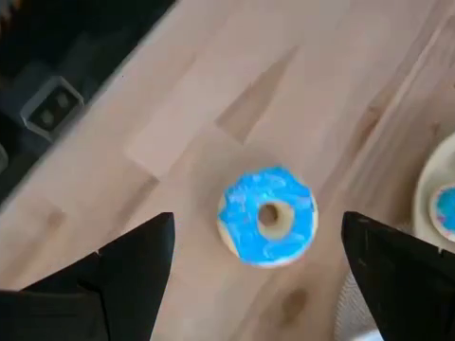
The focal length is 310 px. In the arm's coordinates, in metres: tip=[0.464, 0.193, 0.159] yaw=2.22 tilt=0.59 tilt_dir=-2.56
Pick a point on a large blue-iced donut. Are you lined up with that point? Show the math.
Large blue-iced donut: pixel (267, 216)
Going straight down, the gripper lands at: (239, 235)
Error right in the picture ≈ 0.023 m
Error up in the picture ≈ 0.015 m
Picture right, in the arm's axes = (cos(yaw), sin(yaw)) = (cos(2.22), sin(2.22)) = (-0.605, 0.797)
Picture up, in the arm's axes = (-sin(yaw), cos(yaw)) = (-0.797, -0.605)
Move = error right × picture right + error up × picture up = 0.023 × (-0.605, 0.797) + 0.015 × (-0.797, -0.605) = (-0.026, 0.009) m
New position = tip + move = (0.464, 0.193) + (-0.026, 0.009) = (0.438, 0.202) m
Length of the move = √((-0.026)² + 0.009²) = 0.028 m
Lined up (within 0.02 m)? 0.028 ≥ 0.02, so no
